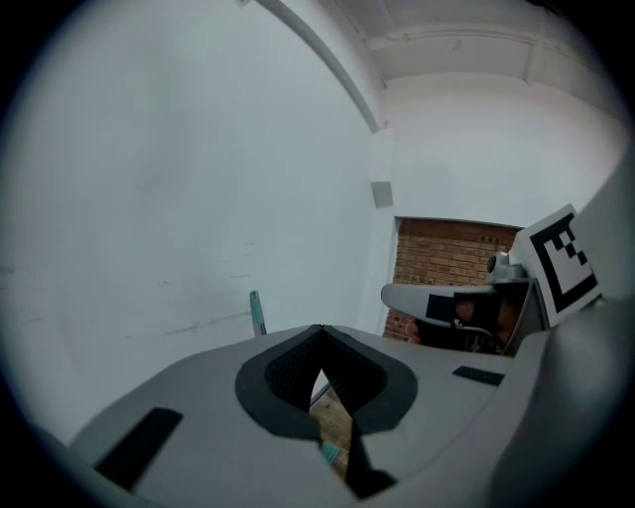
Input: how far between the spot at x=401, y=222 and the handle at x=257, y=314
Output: The distance separating the spot at x=401, y=222 and the handle at x=257, y=314 is roughly 1205 mm.
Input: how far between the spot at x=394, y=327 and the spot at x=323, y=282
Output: The distance separating the spot at x=394, y=327 and the spot at x=323, y=282 is roughly 944 mm.
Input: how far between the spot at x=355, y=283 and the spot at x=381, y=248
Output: The distance separating the spot at x=355, y=283 and the spot at x=381, y=248 is roughly 337 mm.
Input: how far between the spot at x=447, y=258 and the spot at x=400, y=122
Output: The distance separating the spot at x=447, y=258 and the spot at x=400, y=122 is roughly 1183 mm.
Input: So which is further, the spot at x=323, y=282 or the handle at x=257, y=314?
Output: Comparing the spot at x=323, y=282 with the handle at x=257, y=314, the object at greater depth is the spot at x=323, y=282.
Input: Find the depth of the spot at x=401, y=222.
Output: The camera sees the spot at x=401, y=222 at a depth of 1129 mm.
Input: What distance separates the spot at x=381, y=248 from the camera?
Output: The spot at x=381, y=248 is at a depth of 1054 mm.
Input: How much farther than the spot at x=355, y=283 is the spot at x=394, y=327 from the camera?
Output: The spot at x=394, y=327 sits deeper in the scene than the spot at x=355, y=283, by 187 mm.
